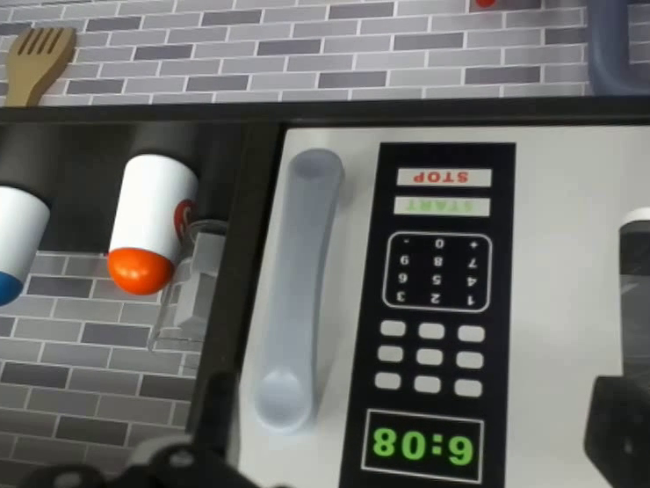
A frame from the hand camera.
| the black keypad near (439,262) - width (mm) | 34 |
| the orange cap near (139,266) breadth (mm) | 27 |
| closer: the orange cap near (139,266) or the black keypad near (439,262) | black keypad |
